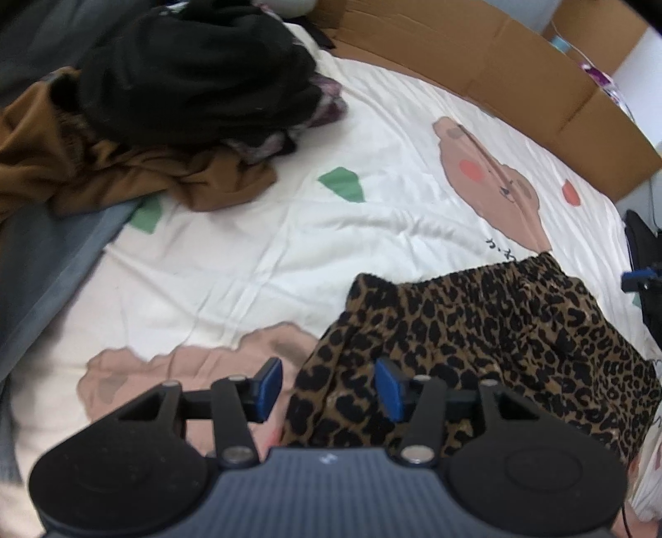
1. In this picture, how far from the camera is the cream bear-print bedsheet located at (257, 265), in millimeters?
I'd say 249 mm.
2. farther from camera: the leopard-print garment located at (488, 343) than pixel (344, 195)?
no
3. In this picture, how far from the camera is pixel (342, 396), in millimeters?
202 mm, roughly.
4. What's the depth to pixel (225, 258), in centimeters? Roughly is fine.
24 cm or so.
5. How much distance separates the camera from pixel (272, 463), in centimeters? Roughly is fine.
Estimated at 6 cm.
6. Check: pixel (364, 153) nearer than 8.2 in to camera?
no
